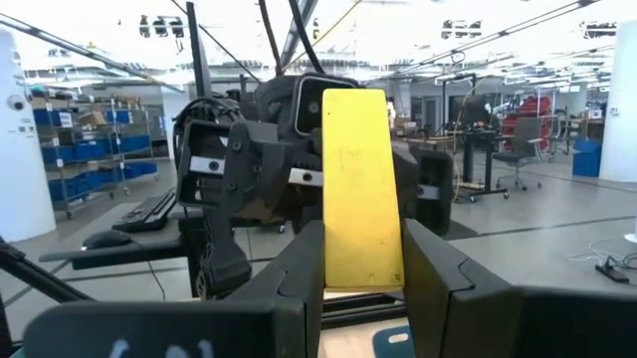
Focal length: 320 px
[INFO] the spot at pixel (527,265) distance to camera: 2.66m
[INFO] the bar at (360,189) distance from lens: 0.11m
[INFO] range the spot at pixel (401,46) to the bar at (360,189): 5.21m
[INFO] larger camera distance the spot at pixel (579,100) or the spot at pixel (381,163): The spot at pixel (579,100)
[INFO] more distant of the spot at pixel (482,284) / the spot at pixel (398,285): The spot at pixel (398,285)
